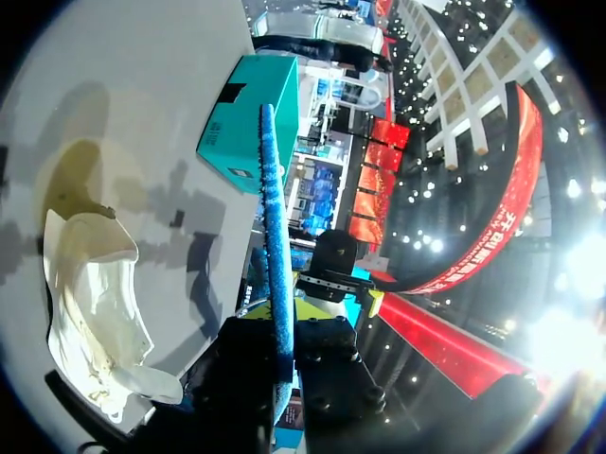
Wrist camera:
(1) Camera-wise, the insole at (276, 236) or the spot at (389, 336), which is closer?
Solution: the insole at (276, 236)
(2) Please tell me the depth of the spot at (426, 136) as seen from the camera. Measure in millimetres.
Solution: 5443 millimetres
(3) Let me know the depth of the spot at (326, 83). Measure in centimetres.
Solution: 454.4 centimetres
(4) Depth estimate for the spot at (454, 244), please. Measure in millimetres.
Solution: 3965 millimetres
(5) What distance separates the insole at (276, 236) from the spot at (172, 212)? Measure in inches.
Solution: 13.2 inches
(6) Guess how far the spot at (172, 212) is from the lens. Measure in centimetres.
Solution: 32.6 centimetres
